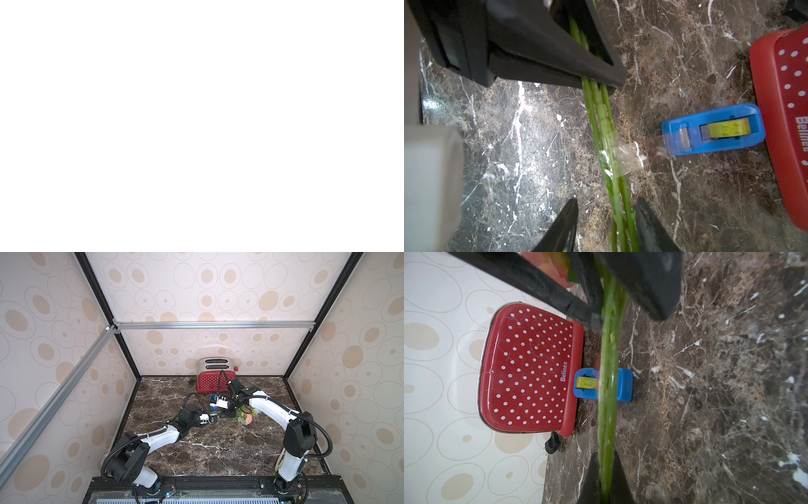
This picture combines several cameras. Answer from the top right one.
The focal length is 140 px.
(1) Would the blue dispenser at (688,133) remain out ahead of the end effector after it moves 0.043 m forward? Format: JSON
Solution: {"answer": true}
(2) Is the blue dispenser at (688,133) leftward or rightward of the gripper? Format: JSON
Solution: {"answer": "right"}
